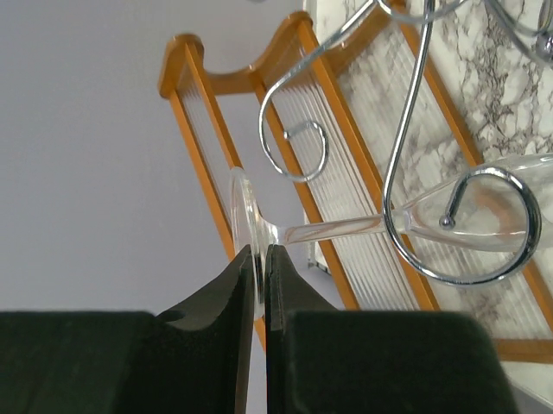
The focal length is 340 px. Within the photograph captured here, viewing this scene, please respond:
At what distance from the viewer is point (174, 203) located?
23.13 inches

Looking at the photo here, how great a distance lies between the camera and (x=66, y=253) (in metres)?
0.512

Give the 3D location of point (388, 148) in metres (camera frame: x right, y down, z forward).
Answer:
(0.173, -0.100, 0.538)

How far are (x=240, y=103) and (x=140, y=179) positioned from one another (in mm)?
216

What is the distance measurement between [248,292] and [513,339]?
504 millimetres

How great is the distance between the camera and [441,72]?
440 millimetres

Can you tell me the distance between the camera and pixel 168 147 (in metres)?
0.554

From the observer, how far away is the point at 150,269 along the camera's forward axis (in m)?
0.596

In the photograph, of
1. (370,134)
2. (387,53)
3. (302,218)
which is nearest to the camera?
(387,53)

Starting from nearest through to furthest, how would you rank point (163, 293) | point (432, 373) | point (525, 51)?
point (432, 373)
point (525, 51)
point (163, 293)

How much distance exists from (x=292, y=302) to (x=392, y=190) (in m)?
0.502

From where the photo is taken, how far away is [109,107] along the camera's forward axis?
0.488 metres

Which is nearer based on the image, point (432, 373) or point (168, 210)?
point (432, 373)

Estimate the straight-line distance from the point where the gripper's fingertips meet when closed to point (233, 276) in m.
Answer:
0.046

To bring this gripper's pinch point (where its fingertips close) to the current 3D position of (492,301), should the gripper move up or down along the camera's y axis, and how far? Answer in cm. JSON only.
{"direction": "down", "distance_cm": 10.5}

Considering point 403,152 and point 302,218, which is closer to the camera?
point 403,152

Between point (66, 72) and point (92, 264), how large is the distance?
28.5 centimetres

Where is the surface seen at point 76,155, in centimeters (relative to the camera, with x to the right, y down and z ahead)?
(-29.2, -8.0, 48.3)

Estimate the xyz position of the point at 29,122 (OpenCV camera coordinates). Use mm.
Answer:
(-330, -117, 442)

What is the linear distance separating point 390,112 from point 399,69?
0.062 m

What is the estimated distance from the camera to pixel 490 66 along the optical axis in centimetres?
39.1

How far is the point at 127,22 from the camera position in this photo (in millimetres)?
470

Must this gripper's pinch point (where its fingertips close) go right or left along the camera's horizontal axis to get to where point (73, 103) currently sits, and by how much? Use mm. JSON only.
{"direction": "left", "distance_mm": 277}

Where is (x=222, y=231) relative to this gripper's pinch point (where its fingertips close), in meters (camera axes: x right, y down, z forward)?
(-0.063, 0.006, 0.265)

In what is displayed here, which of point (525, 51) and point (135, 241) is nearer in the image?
point (525, 51)

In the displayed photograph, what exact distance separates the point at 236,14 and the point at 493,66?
0.392 meters

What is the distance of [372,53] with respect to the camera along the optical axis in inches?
20.29
